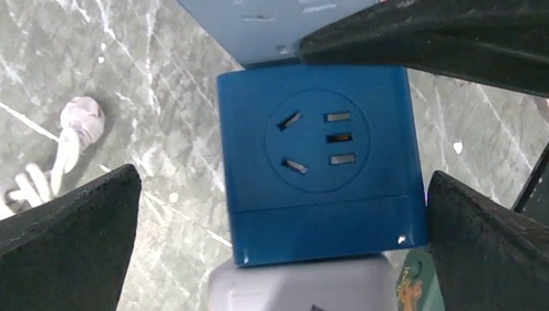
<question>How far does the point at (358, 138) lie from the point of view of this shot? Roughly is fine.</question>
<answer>14 centimetres</answer>
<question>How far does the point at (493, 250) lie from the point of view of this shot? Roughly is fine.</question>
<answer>10 centimetres</answer>
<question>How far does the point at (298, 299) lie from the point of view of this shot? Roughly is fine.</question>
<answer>14 centimetres</answer>
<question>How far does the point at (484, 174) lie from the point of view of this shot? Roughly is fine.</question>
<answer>41 centimetres</answer>
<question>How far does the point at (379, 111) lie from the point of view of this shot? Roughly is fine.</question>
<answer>14 centimetres</answer>
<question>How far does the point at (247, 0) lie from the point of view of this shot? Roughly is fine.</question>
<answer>10 centimetres</answer>
